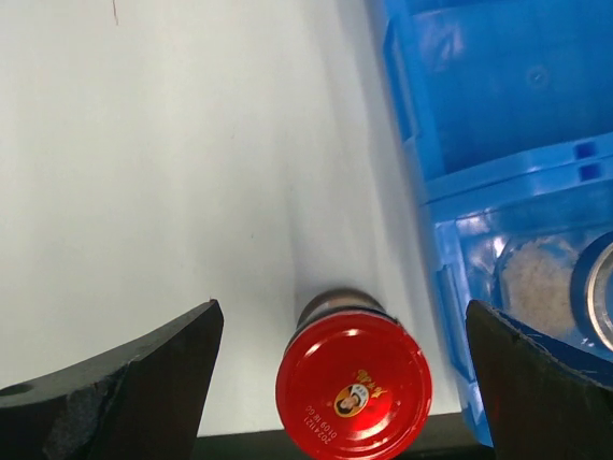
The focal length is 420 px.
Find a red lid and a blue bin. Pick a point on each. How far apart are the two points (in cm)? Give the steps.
Red lid: at (355, 386), depth ≈ 17.1 cm
Blue bin: at (541, 108), depth ≈ 30.9 cm
Gap across the image ≈ 21.6 cm
Depth gap = 30.9 - 17.1 = 13.8 cm
Straight-line distance = sqrt(gap across the image^2 + depth gap^2) = sqrt(21.6^2 + 13.8^2) = 25.6 cm
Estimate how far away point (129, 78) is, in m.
0.29
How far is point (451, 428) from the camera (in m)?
0.31
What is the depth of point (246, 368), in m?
0.30
